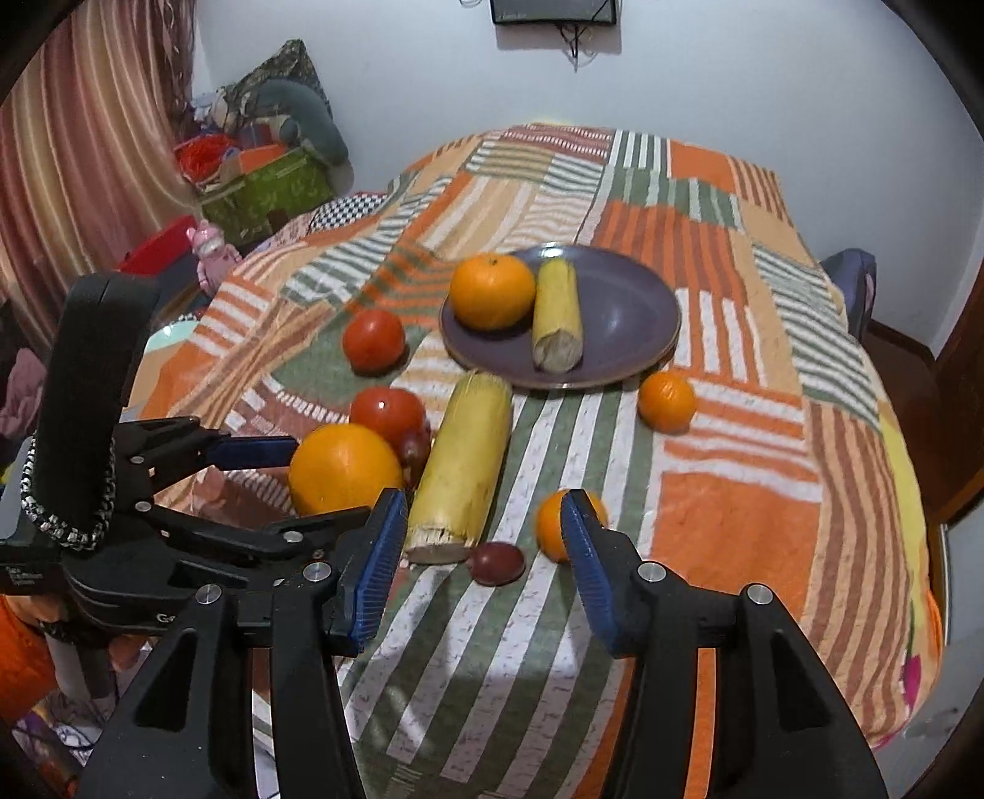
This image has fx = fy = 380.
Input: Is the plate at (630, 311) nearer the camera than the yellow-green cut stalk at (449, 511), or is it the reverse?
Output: the yellow-green cut stalk
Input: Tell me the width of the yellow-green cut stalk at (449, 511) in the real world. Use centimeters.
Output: around 4 cm
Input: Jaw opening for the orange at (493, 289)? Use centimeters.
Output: around 7 cm
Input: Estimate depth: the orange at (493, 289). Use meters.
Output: around 0.27 m
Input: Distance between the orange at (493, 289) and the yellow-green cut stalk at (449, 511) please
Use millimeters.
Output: around 167 mm
